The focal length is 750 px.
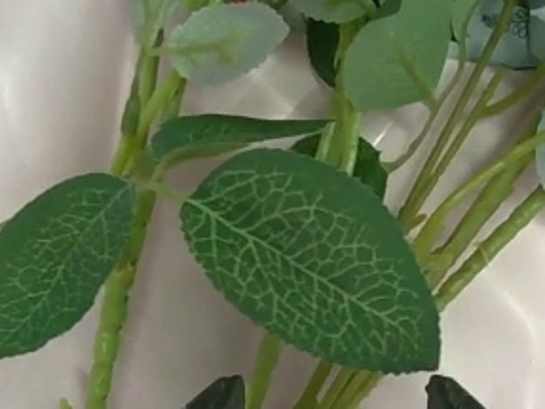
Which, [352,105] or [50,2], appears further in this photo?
[50,2]

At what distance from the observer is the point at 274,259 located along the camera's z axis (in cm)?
12.8

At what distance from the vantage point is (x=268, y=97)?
209 millimetres

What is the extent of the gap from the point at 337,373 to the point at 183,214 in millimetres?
83

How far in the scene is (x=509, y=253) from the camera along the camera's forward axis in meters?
0.204

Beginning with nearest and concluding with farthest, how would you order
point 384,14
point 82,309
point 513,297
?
point 82,309 < point 384,14 < point 513,297

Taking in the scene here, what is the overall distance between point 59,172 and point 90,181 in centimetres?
6.5

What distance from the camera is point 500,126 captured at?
0.204 meters

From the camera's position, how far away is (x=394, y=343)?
12.4 cm

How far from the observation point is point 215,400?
12.5 cm

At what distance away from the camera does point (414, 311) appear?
127 millimetres

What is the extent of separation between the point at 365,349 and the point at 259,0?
0.087 metres

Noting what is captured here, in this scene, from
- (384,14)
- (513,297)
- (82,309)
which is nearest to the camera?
(82,309)

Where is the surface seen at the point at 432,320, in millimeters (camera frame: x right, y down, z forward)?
(28, 20, 128)

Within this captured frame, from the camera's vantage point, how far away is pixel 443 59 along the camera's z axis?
0.556ft

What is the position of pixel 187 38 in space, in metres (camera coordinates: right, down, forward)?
(-0.018, -0.035, 0.168)

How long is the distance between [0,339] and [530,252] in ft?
0.458

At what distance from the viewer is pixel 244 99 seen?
0.209m

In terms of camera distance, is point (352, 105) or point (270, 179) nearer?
point (270, 179)

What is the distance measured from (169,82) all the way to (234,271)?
0.227 feet

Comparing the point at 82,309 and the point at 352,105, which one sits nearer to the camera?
the point at 82,309

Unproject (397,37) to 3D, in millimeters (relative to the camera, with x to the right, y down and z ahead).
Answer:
(27, -35, 162)

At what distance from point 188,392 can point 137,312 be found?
0.085ft
